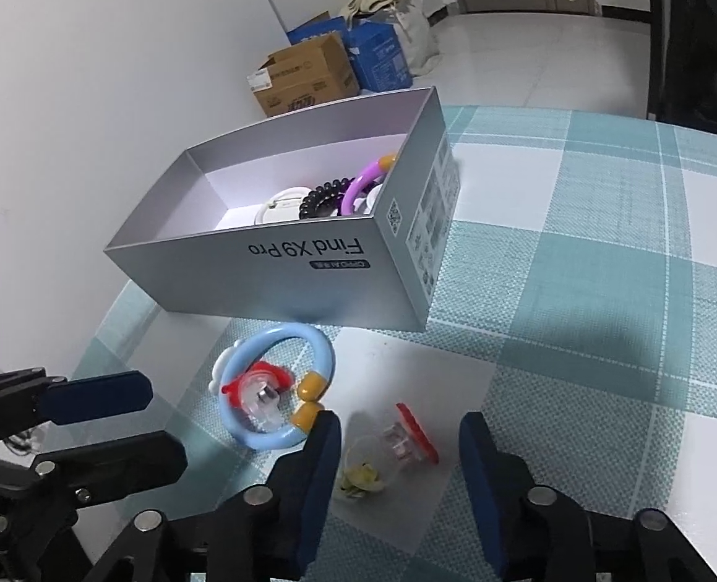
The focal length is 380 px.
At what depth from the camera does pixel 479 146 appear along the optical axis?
0.22 metres

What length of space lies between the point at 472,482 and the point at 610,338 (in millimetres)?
78

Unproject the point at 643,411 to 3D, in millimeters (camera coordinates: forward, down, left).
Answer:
(96, 39, -95)

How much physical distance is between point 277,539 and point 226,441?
102 millimetres

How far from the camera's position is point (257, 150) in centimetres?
22.5

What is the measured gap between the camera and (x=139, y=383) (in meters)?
0.15

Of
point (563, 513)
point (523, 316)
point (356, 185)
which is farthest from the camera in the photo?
point (356, 185)

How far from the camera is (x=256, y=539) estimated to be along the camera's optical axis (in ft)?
0.21

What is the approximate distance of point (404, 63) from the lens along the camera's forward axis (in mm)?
1232

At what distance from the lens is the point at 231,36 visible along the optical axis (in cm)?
95.0

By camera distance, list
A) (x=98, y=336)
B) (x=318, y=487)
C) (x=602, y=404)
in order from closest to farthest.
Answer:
(x=318, y=487) < (x=602, y=404) < (x=98, y=336)

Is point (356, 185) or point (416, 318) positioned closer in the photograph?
point (416, 318)

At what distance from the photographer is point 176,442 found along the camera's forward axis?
0.345 feet

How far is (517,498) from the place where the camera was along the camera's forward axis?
7.0 centimetres

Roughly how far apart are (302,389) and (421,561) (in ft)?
0.26

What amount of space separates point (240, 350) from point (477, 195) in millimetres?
143

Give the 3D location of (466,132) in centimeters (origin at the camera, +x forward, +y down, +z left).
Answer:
(23.7, -11.0, -7.0)

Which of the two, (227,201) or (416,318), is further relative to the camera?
(227,201)

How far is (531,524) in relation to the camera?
0.205 feet

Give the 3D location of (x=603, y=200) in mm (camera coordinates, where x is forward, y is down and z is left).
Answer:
(158, -48, -120)

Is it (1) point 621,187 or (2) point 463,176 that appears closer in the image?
(1) point 621,187

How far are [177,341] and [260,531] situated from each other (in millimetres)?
172

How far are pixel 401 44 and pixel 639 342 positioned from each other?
1.45m
